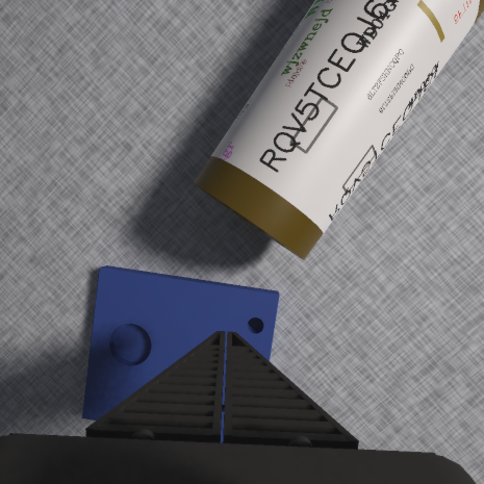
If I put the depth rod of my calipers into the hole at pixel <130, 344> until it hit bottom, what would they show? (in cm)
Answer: 0.6 cm
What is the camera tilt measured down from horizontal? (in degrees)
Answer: 88°
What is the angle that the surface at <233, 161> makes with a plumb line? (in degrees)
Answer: 55°
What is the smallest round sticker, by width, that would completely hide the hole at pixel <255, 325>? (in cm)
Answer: 0.9 cm
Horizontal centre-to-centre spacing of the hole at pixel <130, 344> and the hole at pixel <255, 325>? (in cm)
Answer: 7.4 cm
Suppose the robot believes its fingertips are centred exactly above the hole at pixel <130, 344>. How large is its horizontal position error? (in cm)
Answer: 6.5 cm
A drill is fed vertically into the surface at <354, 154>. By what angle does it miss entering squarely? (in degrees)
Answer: 39°
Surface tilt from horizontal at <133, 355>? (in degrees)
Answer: 1°
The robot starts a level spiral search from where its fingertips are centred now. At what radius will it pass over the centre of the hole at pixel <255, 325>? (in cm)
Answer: 1.6 cm
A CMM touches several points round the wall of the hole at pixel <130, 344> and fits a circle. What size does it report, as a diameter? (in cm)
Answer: 2.5 cm
